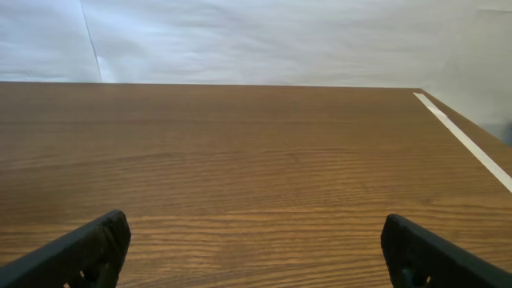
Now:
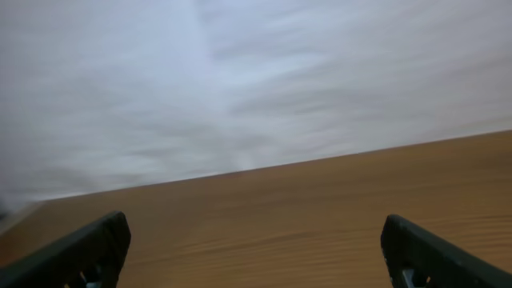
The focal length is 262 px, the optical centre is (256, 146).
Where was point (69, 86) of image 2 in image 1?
out of view
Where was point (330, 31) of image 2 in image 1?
out of view
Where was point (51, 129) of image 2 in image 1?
out of view
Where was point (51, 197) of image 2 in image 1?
out of view
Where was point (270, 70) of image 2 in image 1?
out of view
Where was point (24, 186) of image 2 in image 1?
out of view
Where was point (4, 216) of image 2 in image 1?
out of view
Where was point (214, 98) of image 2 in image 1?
out of view
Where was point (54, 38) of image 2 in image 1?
out of view
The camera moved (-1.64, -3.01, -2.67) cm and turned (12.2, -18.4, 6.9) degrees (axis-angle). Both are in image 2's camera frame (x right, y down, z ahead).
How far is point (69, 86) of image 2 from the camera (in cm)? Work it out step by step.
Same point in image 1: out of view, so can't triangulate
Estimated depth: about 52.0 cm
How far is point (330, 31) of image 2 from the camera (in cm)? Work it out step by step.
Same point in image 1: out of view, so can't triangulate
Estimated depth: about 44.5 cm
